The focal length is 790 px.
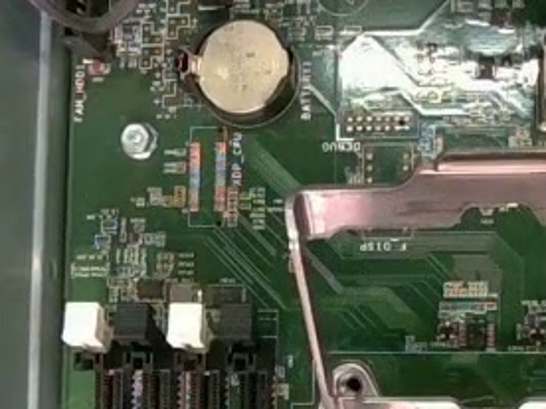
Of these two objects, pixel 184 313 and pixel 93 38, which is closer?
pixel 184 313

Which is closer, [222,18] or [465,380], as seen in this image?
[465,380]

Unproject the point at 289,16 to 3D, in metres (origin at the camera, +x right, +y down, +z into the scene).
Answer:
(0.004, -0.040, 0.176)

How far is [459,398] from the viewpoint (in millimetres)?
154

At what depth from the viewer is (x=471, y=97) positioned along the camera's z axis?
6.43 inches

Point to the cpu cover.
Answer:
[503,192]

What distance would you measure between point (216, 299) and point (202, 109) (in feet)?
0.135

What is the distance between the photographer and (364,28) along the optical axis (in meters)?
0.171

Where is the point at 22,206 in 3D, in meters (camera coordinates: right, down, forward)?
(-0.050, 0.001, 0.169)

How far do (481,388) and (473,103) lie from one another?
0.059 metres

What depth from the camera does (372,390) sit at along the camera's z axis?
157 millimetres

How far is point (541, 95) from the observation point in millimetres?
156

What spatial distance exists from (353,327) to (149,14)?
8.2 cm

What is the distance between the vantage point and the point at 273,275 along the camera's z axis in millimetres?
167

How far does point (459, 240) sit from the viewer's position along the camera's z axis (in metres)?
0.159

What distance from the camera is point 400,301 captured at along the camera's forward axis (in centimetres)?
15.9

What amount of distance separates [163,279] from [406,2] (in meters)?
0.079
